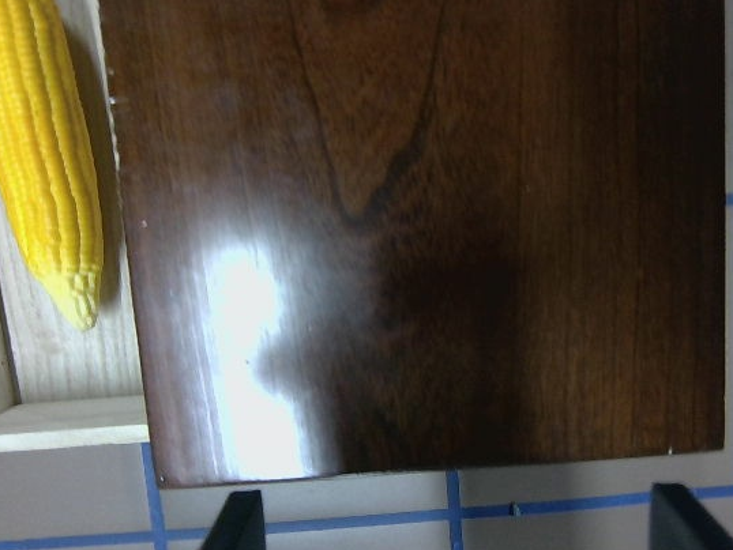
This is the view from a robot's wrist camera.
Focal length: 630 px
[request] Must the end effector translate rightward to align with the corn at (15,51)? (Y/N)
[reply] N.
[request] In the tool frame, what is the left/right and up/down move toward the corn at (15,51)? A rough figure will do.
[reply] Left: 0.23 m / up: 0.16 m.
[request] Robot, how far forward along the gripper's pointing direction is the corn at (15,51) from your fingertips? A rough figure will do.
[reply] Approximately 0.21 m.
